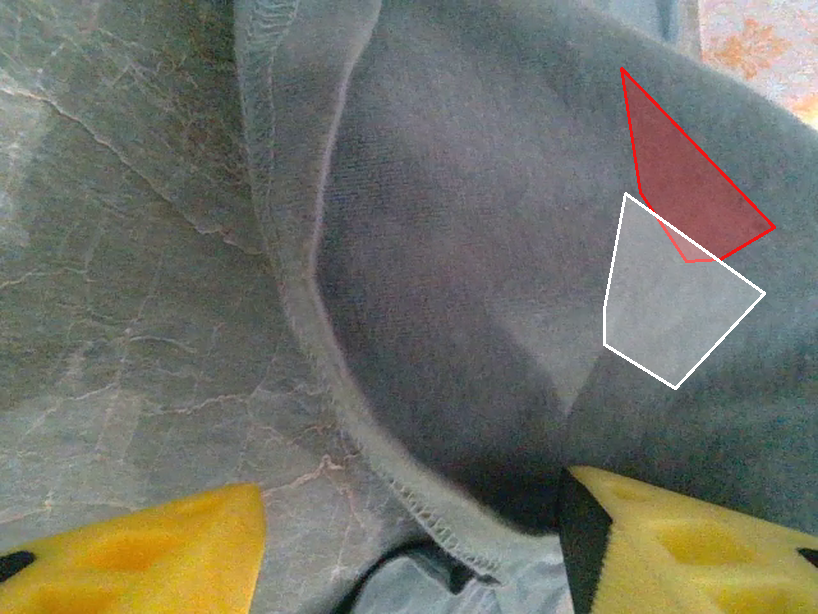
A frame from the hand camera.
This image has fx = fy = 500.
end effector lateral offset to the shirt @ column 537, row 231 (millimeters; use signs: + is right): +25
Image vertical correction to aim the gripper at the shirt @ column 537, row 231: up
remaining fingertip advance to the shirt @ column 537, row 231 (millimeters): 29
